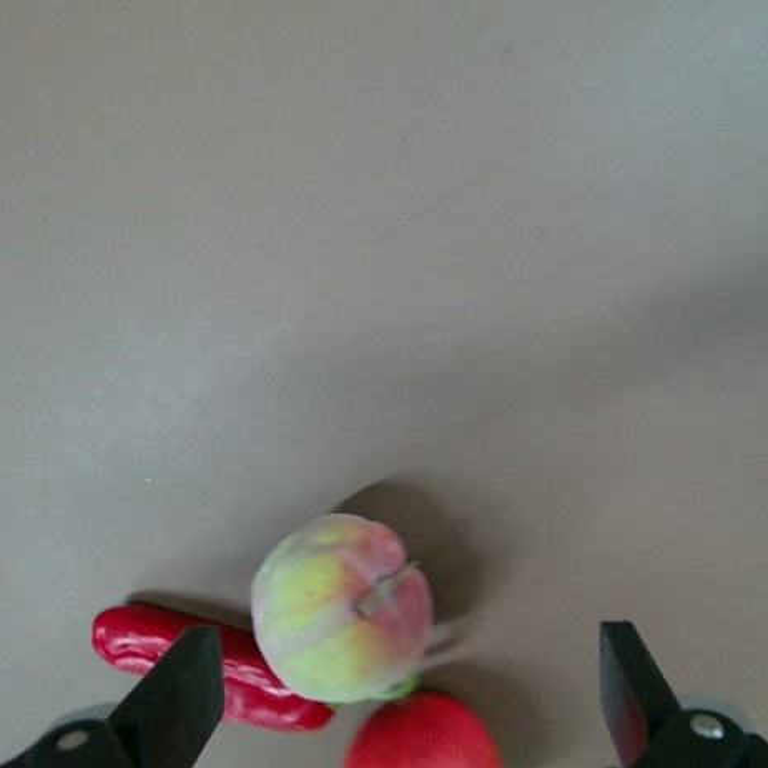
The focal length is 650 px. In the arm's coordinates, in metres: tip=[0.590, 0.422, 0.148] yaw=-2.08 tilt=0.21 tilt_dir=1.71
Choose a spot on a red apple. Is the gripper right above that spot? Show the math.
Red apple: at (423, 747)
Spot straight below the gripper: (478, 460)
Error right in the picture ~ -0.019 m
Error up in the picture ~ -0.123 m
Picture right, in the arm's axes = (cos(yaw), sin(yaw)) = (cos(-2.08), sin(-2.08)) = (-0.487, -0.873)
Picture up, in the arm's axes = (-sin(yaw), cos(yaw)) = (0.873, -0.487)
Move = error right * picture right + error up * picture up = -0.019 * (-0.487, -0.873) + (-0.123) * (0.873, -0.487) = (-0.098, 0.076) m
Target = tip + move = (0.590, 0.422) + (-0.098, 0.076) = (0.492, 0.498) m
Distance to move = sqrt((-0.098)**2 + 0.076**2) = 0.124 m
Lined up (within 0.02 m)? 0.124 >= 0.02, so no
